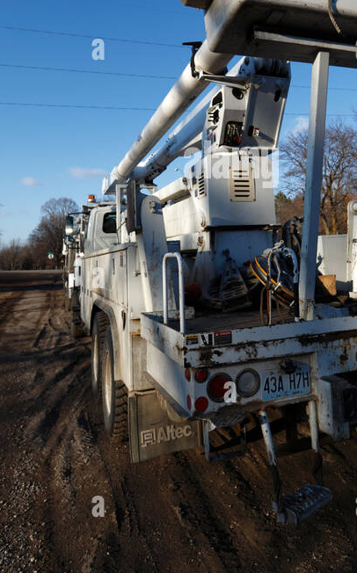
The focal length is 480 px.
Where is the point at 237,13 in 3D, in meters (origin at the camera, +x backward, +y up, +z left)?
(-2.77, 1.73, -0.37)

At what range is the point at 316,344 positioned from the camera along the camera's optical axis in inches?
117

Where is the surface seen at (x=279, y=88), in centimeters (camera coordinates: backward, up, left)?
(-448, 200, -102)

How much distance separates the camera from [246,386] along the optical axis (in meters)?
2.84

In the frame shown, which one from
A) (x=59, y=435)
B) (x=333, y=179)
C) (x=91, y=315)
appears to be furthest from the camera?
(x=333, y=179)

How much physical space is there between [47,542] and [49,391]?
138 inches

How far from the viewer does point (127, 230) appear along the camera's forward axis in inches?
156

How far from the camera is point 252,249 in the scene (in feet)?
15.6

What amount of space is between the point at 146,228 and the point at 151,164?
3873mm

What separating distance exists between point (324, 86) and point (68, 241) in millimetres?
9702

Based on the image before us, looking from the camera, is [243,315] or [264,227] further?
[264,227]

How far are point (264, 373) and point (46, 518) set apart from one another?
2176 millimetres

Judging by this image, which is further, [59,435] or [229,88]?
[59,435]

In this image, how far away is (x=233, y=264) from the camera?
186 inches

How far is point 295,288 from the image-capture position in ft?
12.2

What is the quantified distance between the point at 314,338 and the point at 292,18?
6.84ft

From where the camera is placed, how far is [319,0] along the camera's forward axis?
276cm

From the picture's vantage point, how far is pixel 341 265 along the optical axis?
15.6 ft

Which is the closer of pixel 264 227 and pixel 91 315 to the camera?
pixel 264 227

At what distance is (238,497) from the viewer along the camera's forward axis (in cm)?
402

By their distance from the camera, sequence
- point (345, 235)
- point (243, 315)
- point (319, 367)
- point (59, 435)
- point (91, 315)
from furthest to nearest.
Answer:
point (91, 315) > point (59, 435) > point (345, 235) > point (243, 315) > point (319, 367)

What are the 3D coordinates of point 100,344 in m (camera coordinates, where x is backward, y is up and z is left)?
(-5.60, -0.58, 0.82)

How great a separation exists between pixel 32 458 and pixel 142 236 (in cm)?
260
